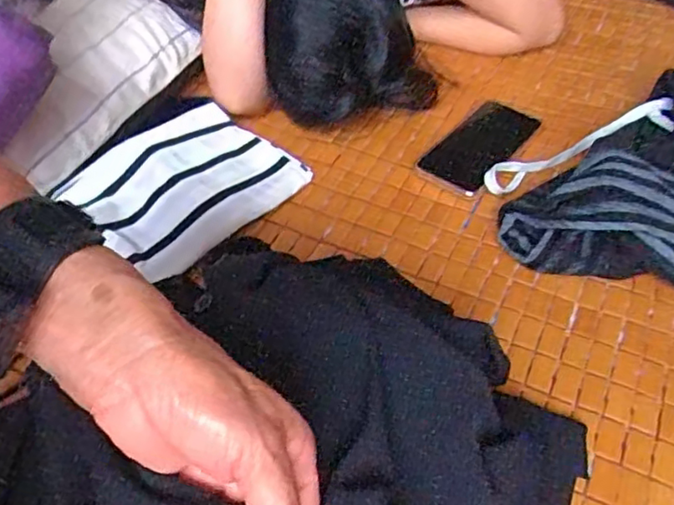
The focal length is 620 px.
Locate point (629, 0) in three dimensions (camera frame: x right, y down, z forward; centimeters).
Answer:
(43.0, -37.1, 91.7)

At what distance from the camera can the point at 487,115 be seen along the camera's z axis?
749 millimetres

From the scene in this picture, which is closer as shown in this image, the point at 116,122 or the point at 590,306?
the point at 590,306

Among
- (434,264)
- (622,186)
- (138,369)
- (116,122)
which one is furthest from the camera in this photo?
(116,122)

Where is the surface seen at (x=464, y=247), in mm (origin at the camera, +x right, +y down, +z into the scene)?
(126, -5, 614)

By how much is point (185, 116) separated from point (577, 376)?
473mm

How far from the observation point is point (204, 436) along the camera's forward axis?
0.246m

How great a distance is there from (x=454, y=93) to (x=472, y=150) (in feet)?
0.431

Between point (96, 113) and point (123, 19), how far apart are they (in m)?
0.140

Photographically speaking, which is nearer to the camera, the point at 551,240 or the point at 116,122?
the point at 551,240

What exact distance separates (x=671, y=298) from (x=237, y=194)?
1.352 feet

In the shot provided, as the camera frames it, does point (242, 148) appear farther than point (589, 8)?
No

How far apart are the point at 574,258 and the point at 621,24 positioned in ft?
1.619

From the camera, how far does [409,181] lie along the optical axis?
0.677 metres

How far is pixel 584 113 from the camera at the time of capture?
2.519 ft

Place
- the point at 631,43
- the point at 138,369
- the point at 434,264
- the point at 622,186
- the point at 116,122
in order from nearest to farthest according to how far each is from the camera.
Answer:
the point at 138,369, the point at 622,186, the point at 434,264, the point at 116,122, the point at 631,43

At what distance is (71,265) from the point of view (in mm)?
263

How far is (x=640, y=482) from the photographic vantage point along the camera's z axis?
1.476 feet

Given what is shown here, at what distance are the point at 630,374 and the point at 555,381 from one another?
6.2 cm

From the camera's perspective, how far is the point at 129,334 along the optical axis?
253mm

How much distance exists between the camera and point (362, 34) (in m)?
0.706

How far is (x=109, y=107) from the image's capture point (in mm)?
664

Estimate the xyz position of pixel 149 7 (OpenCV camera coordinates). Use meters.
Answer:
(-0.226, -0.294, 0.749)
